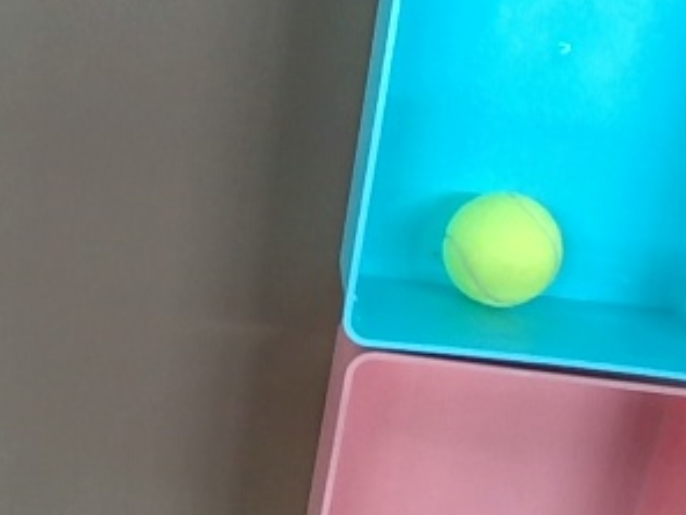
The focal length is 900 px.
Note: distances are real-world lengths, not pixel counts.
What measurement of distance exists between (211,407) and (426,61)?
0.257 meters

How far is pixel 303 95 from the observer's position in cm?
53.8

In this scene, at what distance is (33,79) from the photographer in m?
0.514

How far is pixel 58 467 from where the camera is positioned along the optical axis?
58.2 centimetres

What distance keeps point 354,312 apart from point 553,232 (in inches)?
4.90

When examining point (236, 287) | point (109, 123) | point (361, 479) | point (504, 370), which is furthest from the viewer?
point (361, 479)

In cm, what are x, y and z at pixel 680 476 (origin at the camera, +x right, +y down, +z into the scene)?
(20.8, 13.7, 59.8)

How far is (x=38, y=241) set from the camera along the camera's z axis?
1.772 ft

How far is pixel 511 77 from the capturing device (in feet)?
1.814

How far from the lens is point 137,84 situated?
52.3 cm

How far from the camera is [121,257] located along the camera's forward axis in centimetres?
55.0

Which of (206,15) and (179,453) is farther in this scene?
(179,453)

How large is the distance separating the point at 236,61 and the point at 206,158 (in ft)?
0.200

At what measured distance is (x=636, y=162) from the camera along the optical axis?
0.576 m

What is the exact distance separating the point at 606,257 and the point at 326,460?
0.220m

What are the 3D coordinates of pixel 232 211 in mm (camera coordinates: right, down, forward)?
(-69, -29, 551)

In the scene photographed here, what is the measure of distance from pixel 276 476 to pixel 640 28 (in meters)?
0.360

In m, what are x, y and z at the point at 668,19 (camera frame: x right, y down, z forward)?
(0.188, -0.140, 0.555)

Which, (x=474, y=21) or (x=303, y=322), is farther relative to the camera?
(x=303, y=322)

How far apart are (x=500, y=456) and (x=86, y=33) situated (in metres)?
0.380

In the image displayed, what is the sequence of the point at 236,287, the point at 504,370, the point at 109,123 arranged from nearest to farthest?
the point at 504,370 → the point at 109,123 → the point at 236,287

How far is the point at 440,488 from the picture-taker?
2.025 feet

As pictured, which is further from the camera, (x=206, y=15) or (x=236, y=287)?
(x=236, y=287)
